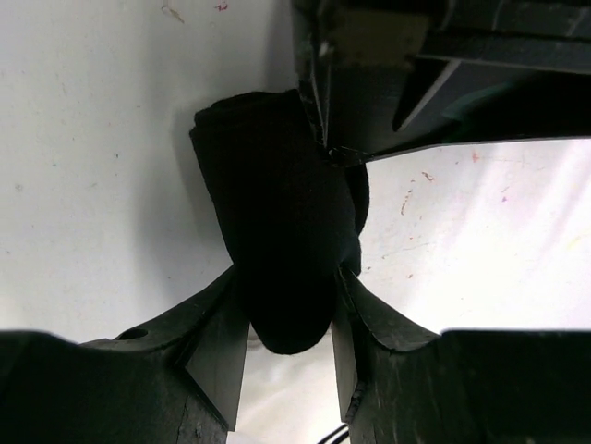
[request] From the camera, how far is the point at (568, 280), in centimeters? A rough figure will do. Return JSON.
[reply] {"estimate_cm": 28}
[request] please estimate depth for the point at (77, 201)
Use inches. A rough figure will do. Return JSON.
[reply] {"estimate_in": 5}
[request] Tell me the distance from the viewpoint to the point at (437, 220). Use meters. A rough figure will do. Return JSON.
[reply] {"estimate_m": 0.19}
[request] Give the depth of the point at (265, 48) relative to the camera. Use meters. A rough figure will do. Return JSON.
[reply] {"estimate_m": 0.12}
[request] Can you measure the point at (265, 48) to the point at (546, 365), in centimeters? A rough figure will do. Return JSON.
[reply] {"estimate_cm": 12}
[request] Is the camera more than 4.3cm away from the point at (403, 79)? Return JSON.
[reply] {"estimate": true}
